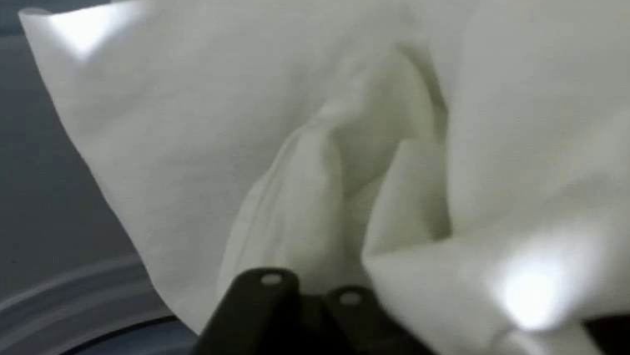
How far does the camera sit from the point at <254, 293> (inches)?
about 4.9 inches

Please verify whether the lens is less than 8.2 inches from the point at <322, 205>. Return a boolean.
true

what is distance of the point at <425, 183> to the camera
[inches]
about 5.6 inches

